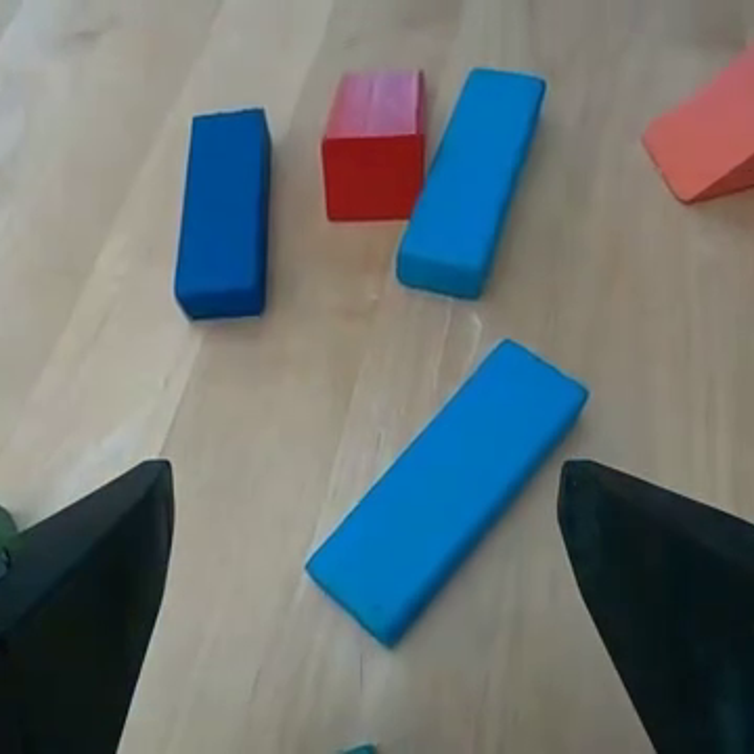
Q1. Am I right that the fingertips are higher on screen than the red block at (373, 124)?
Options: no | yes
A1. no

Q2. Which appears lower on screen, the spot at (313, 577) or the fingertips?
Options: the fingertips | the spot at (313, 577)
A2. the spot at (313, 577)

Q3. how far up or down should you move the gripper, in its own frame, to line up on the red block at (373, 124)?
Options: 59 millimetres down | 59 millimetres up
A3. 59 millimetres up

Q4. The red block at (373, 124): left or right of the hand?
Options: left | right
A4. right

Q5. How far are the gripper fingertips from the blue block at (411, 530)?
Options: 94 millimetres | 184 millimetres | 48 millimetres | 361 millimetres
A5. 48 millimetres

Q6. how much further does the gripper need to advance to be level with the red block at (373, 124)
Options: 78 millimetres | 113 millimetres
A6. 113 millimetres

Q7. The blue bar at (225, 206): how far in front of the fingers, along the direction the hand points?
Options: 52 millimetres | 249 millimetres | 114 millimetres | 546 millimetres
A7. 114 millimetres

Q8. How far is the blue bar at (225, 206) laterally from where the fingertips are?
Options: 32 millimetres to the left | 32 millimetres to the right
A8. 32 millimetres to the left

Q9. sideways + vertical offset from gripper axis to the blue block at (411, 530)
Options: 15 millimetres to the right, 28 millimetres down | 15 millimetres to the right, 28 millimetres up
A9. 15 millimetres to the right, 28 millimetres down

